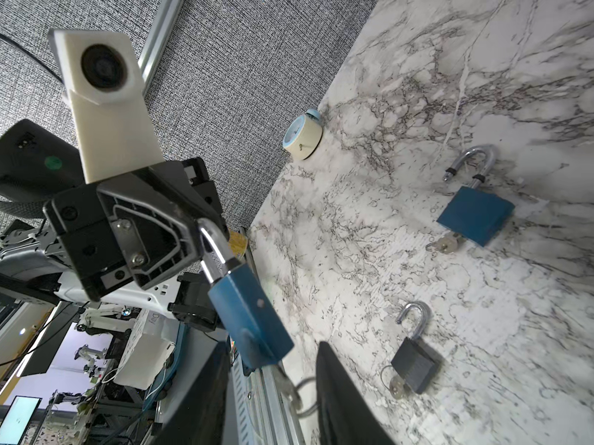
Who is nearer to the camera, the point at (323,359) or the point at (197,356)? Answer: point at (323,359)
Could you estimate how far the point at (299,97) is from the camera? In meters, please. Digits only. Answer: 0.681
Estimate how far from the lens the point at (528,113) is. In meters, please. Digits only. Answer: 0.243
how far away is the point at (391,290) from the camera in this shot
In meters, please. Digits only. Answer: 0.283
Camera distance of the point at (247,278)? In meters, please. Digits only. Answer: 0.084
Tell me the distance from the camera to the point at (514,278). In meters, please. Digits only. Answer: 0.207
